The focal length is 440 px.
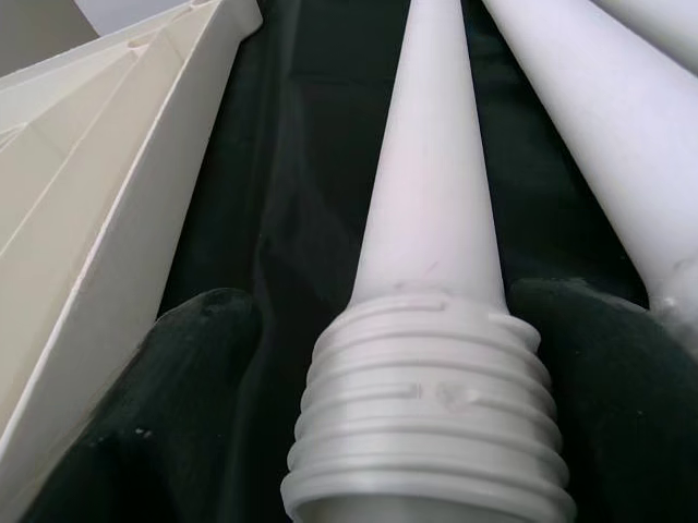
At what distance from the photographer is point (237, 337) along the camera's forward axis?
8.0 centimetres

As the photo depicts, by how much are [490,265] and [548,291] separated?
1.5 centimetres

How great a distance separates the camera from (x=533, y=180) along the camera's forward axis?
15.3cm

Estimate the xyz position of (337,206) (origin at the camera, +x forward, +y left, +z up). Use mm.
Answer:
(167, 4, 18)

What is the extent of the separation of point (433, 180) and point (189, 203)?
0.422 feet

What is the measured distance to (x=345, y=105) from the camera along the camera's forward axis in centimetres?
22.4

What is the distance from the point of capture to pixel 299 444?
0.070 metres

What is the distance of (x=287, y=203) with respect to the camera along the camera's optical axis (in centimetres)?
17.8

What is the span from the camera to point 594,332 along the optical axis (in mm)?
71

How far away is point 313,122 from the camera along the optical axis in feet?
0.722

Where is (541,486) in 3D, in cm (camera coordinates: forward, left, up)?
(6.1, -2.7, -3.3)

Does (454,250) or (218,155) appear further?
(218,155)

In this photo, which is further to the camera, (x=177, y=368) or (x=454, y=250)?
(x=454, y=250)

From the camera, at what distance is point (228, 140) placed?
247 millimetres

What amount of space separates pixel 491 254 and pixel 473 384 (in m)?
0.041

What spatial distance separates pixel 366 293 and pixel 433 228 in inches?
0.87

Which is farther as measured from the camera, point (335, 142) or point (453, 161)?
point (335, 142)

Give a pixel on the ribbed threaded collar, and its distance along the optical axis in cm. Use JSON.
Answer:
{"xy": [425, 436], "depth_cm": 6.2}
